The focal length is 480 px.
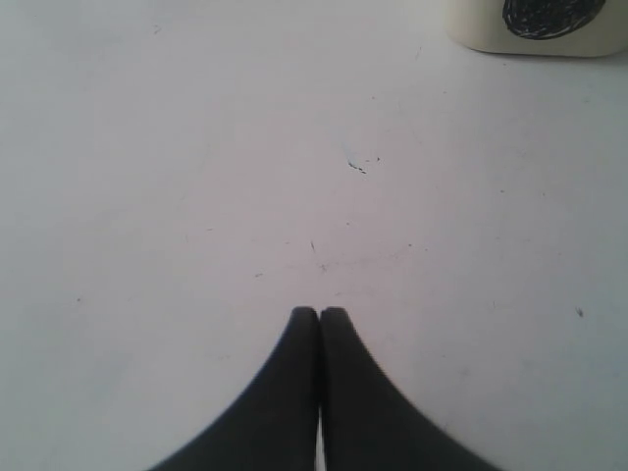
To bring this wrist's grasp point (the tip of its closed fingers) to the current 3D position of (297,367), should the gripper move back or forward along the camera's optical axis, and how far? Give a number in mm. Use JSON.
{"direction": "back", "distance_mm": 33}

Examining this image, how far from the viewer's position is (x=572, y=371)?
0.220 metres

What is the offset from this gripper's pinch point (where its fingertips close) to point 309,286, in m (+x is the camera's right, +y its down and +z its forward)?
(-0.003, 0.006, 0.134)

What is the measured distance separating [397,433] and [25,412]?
0.212 m

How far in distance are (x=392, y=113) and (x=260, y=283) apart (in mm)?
169

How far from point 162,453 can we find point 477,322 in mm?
154

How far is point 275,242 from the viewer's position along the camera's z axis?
274mm

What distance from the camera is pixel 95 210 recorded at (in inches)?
11.68

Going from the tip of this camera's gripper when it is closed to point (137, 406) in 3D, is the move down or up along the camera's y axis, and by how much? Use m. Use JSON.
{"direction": "down", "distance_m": 0.054}

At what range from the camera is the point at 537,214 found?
0.283 meters

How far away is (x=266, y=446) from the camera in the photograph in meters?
0.064

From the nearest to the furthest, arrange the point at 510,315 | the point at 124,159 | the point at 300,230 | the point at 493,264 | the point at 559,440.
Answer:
1. the point at 559,440
2. the point at 510,315
3. the point at 493,264
4. the point at 300,230
5. the point at 124,159

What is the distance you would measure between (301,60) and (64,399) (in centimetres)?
29.9

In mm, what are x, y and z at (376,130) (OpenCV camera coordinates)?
(45, -58, 338)

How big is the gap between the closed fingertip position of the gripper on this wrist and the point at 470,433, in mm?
121

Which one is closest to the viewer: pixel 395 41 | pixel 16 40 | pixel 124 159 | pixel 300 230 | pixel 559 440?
pixel 559 440

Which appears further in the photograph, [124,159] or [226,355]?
[124,159]

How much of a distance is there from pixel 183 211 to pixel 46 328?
9.4 centimetres

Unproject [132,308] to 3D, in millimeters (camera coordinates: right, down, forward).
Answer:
(-92, 49, 249)

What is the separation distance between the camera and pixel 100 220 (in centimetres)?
29.2

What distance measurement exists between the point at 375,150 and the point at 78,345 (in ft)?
0.682

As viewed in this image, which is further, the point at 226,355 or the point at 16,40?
the point at 16,40

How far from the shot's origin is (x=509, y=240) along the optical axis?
270mm

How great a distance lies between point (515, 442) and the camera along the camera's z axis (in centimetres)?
20.1

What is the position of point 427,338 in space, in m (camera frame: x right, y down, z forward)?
(0.055, 0.060, 0.232)

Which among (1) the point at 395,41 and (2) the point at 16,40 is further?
(2) the point at 16,40

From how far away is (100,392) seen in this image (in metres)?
0.221
